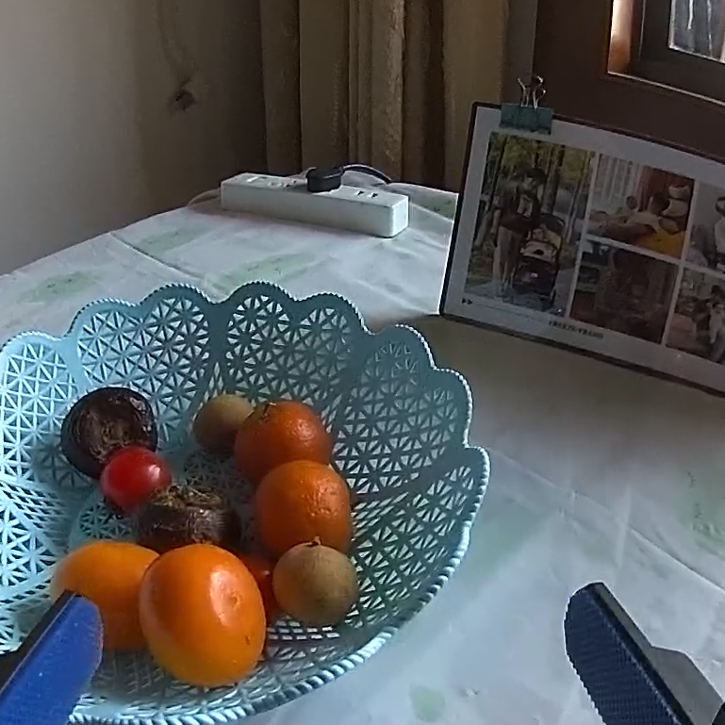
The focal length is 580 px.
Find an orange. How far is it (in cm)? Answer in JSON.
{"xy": [199, 598], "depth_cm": 14.5}
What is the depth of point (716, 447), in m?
0.270
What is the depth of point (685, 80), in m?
0.605
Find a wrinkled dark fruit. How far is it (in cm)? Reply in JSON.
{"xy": [110, 420], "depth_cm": 23.3}
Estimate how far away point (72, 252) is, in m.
0.475
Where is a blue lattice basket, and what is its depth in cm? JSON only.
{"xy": [0, 504], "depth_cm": 21.0}
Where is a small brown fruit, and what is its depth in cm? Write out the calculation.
Position in the image: (315, 581)
Edges: (272, 584), (357, 584)
Apparent size = 357 − 272 = 85 px
Physical size ≈ 2.6 cm
Distance = focal length × physical size ÷ apparent size = 580 × 2.6 ÷ 85 = 17.7 cm
